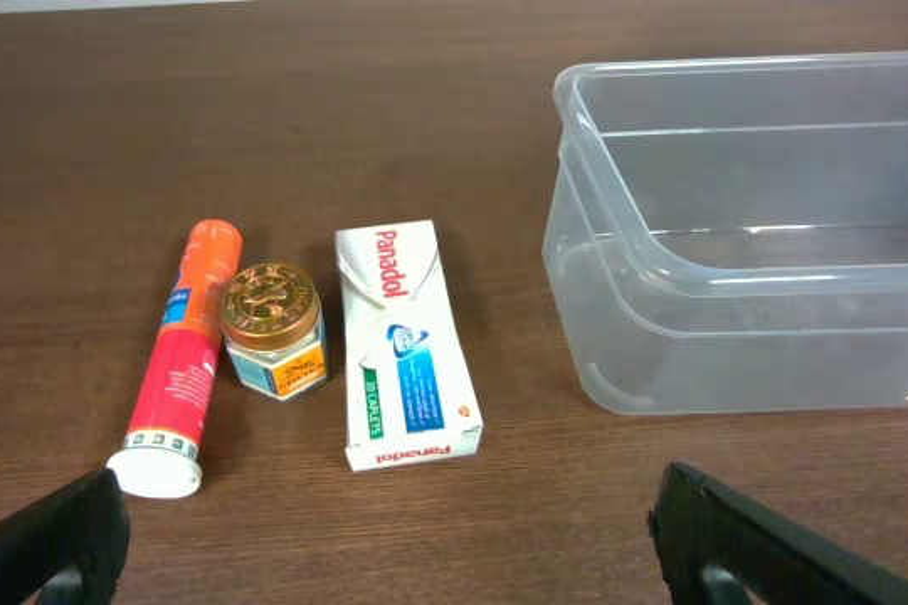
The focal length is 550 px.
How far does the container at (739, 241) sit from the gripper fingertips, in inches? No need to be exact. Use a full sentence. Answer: The container at (739, 241) sits 12in from the gripper's fingertips.
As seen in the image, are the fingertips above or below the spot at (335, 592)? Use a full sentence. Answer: The fingertips appear above the spot at (335, 592) in the image.
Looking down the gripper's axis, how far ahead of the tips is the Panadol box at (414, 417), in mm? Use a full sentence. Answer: Looking down the gripper's axis, the fingertips are behind the Panadol box at (414, 417) by 97mm.
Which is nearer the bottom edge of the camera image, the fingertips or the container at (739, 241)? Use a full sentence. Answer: The fingertips are closer to the bottom edge than the container at (739, 241).
